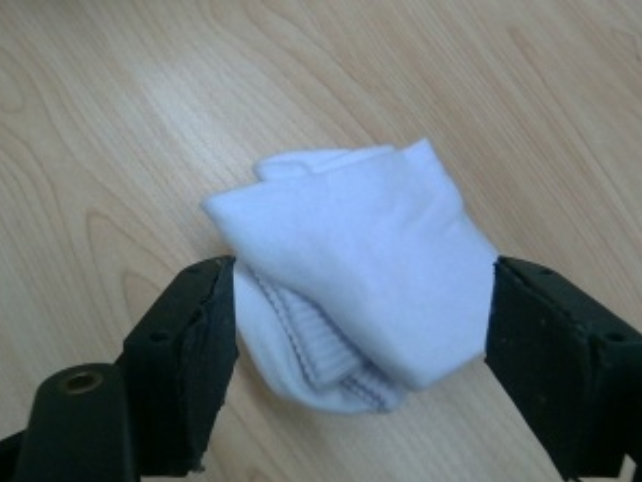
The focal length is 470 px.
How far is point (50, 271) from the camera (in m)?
0.18
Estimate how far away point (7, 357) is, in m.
0.17
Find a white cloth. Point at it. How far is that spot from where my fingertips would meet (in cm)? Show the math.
Where the fingertips would meet: at (360, 295), depth ≈ 11.2 cm
White cloth: at (366, 256), depth ≈ 15.7 cm
Forward = object depth - fingertip depth = 15.7 - 11.2 = 4.5 cm
Right of the fingertips ≈ 0.6 cm
Down from the fingertips ≈ -1.0 cm
Total distance = sqrt(forward^2 + right^2 + down^2) = sqrt(4.5^2 + 0.6^2 + (-1.0)^2) = 4.6 cm
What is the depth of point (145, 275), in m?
0.18
